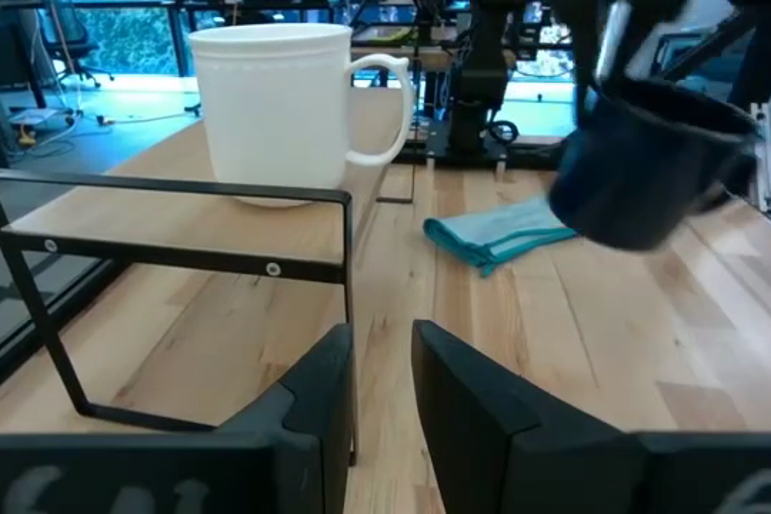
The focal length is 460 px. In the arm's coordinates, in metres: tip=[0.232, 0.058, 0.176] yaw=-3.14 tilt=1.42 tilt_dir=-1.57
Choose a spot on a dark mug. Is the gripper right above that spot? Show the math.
Dark mug: at (661, 144)
Spot straight below the gripper: below the picture
Offset right in the picture ≈ 0.168 m
Offset up in the picture ≈ 0.167 m
Picture right, in the arm's axes = (cos(yaw), sin(yaw)) = (cos(-3.14), sin(-3.14)) = (-1.000, -0.002)
Picture up, in the arm's axes = (-sin(yaw), cos(yaw)) = (0.002, -1.000)
Move = offset right * picture right + offset up * picture up = 0.168 * (-1.000, -0.002) + 0.167 * (0.002, -1.000) = (-0.168, -0.167) m
Target = tip + move = (0.232, 0.058) + (-0.168, -0.167) = (0.064, -0.109) m
Distance to move = sqrt((-0.168)^2 + (-0.167)^2) = 0.237 m
Lined up (within 0.02 m)? 0.237 >= 0.02, so no
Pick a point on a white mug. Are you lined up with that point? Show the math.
White mug: at (273, 69)
Spot straight below the gripper: below the picture
Offset right in the picture ≈ -0.041 m
Offset up in the picture ≈ 0.153 m
Picture right, in the arm's axes = (cos(yaw), sin(yaw)) = (cos(-3.14), sin(-3.14)) = (-1.000, -0.002)
Picture up, in the arm's axes = (-sin(yaw), cos(yaw)) = (0.002, -1.000)
Move = offset right * picture right + offset up * picture up = -0.041 * (-1.000, -0.002) + 0.153 * (0.002, -1.000) = (0.041, -0.153) m
Target = tip + move = (0.232, 0.058) + (0.041, -0.153) = (0.273, -0.095) m
Distance to move = sqrt(0.041^2 + (-0.153)^2) = 0.158 m
Lined up (within 0.02 m)? 0.158 >= 0.02, so no
